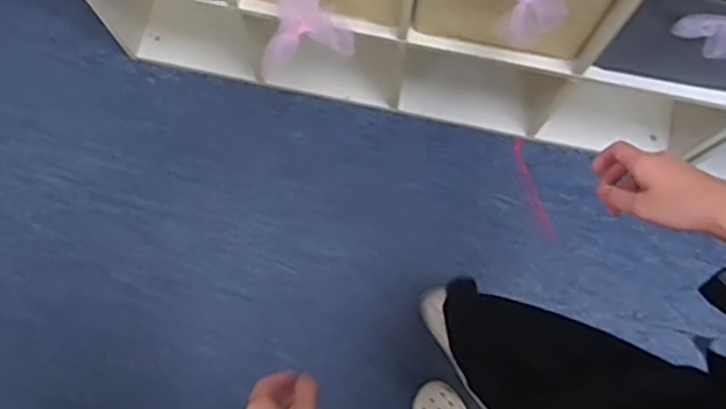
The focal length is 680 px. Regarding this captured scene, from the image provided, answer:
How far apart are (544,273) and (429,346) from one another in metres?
0.276

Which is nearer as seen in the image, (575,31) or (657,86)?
(575,31)

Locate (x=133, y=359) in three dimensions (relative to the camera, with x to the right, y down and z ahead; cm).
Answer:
(-46.4, 31.3, 137.0)

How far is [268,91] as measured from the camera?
4.853 feet

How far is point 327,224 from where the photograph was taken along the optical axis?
4.726 ft

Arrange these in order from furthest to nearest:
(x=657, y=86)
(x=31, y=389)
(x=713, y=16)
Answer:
1. (x=31, y=389)
2. (x=657, y=86)
3. (x=713, y=16)

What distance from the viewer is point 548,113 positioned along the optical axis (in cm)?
142.5

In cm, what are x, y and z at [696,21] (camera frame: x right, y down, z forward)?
(44.8, -24.6, 92.1)

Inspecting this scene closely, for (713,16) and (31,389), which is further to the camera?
(31,389)

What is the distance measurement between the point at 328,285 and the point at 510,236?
393 mm

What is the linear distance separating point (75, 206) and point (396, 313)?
719mm

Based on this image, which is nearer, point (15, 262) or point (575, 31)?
point (575, 31)

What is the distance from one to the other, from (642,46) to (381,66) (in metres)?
0.551

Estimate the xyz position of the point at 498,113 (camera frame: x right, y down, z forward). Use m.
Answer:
(0.286, -0.192, 1.448)

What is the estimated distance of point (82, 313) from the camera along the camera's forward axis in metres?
1.387

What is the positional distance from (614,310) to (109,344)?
1.021 metres

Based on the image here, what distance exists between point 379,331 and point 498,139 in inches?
18.72

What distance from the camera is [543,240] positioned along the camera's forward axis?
141.3cm

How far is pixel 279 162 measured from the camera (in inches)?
57.32

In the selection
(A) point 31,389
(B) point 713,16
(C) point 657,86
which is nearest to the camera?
(B) point 713,16

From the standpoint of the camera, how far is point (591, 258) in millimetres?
1407

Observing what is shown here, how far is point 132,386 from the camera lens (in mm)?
1358

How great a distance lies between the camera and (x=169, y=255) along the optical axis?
1.417m
